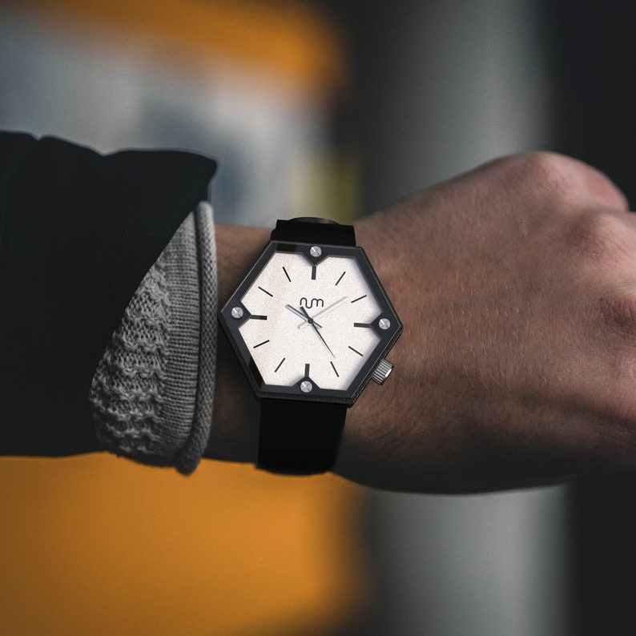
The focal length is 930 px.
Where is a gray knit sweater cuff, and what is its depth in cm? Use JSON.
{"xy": [164, 356], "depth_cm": 22.7}
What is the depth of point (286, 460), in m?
0.233
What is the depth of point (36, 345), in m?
0.223
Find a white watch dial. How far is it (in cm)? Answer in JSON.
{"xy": [310, 320], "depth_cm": 22.7}
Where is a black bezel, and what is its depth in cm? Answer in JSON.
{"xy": [316, 390], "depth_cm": 22.3}
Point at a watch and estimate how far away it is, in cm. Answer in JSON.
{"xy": [310, 340], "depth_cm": 22.7}
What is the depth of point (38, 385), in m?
0.227
